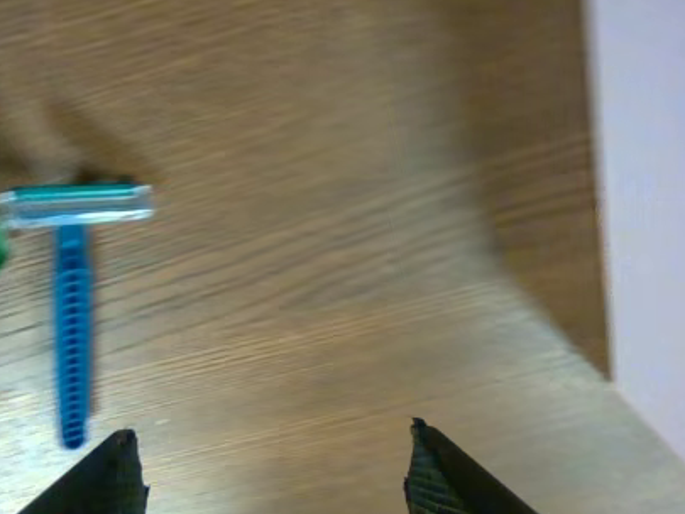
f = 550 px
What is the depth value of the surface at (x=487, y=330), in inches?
9.1 inches
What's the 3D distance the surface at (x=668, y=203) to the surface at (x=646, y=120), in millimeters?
37 millimeters
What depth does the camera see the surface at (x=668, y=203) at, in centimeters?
21.9 centimeters
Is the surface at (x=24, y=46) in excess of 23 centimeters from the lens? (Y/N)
N
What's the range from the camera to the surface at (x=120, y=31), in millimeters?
156 millimeters
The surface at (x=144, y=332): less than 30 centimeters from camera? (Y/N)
Y
